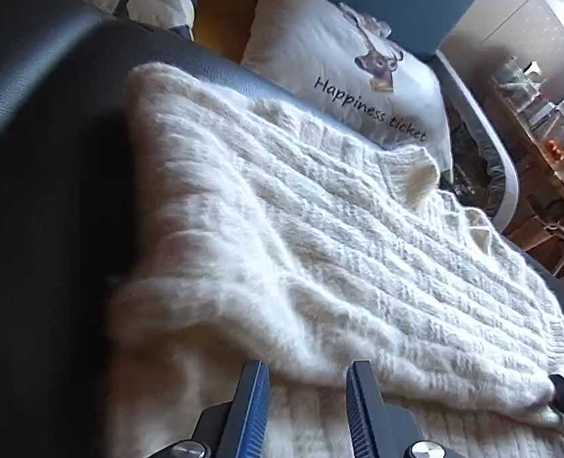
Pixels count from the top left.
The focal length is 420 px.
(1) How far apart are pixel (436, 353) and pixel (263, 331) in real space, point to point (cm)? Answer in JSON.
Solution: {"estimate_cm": 11.3}
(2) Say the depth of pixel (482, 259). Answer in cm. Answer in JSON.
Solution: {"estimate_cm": 32.4}
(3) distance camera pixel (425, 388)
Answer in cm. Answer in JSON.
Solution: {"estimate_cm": 18.6}
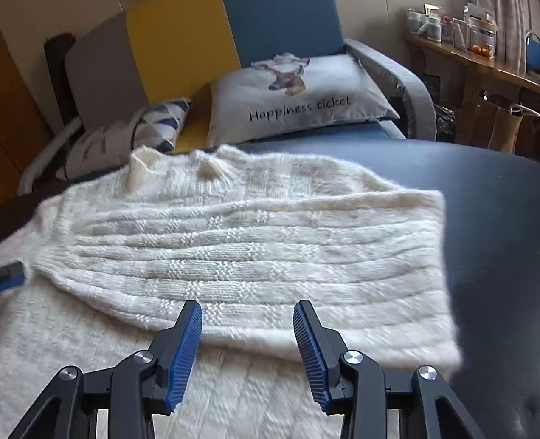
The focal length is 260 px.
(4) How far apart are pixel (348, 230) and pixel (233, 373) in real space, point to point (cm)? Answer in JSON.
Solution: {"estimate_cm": 12.2}
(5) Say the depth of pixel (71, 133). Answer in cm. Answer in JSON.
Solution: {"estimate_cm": 83.8}
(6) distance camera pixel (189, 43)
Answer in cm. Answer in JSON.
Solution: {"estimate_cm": 73.7}
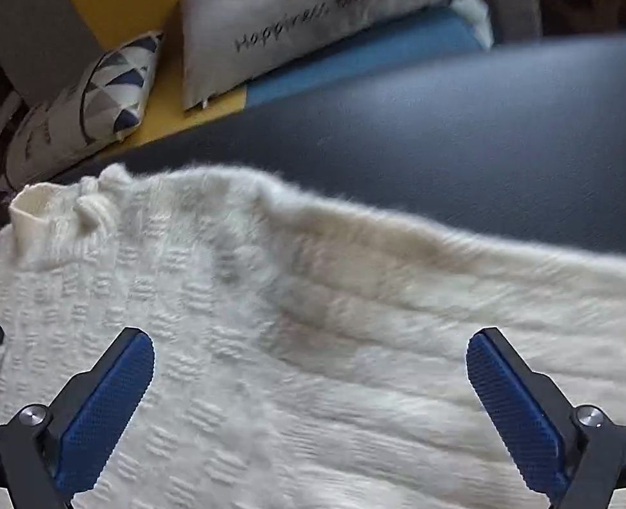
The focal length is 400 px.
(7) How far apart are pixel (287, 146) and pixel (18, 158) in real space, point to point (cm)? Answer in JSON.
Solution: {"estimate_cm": 85.8}
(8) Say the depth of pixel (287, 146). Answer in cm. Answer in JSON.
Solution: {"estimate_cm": 20.5}
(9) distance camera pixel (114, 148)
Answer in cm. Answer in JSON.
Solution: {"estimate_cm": 69.5}
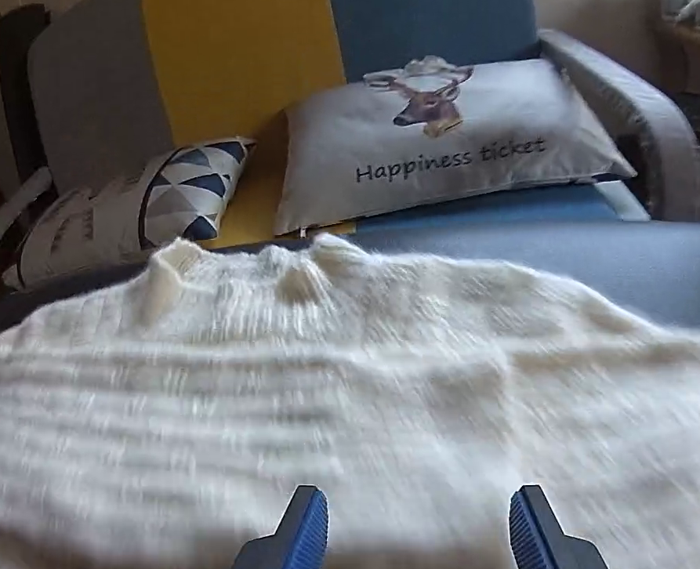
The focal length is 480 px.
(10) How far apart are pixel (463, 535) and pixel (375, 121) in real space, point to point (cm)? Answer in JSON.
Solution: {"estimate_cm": 67.4}
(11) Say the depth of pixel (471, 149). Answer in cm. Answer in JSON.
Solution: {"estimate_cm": 66.6}
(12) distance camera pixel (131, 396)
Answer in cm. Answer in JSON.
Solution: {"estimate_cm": 21.3}
